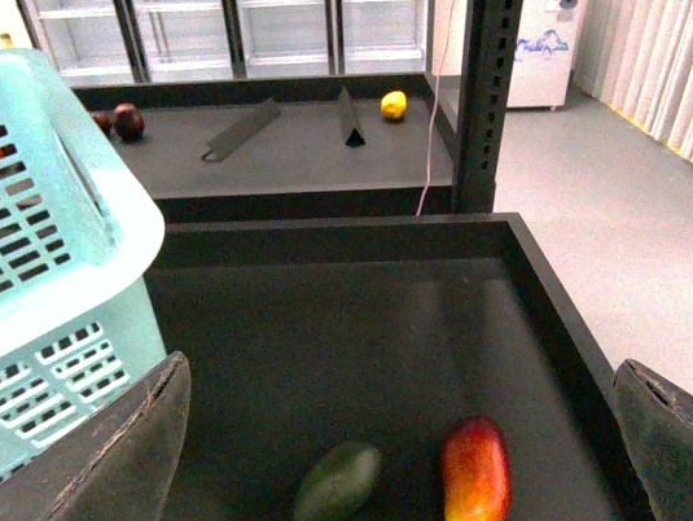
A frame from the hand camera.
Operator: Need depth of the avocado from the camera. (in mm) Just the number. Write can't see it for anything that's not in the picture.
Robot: 461
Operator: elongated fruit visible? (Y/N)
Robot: Y
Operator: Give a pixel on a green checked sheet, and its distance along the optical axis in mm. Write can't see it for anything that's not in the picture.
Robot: can't see it
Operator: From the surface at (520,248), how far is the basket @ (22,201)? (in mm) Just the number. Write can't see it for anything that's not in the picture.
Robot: 619
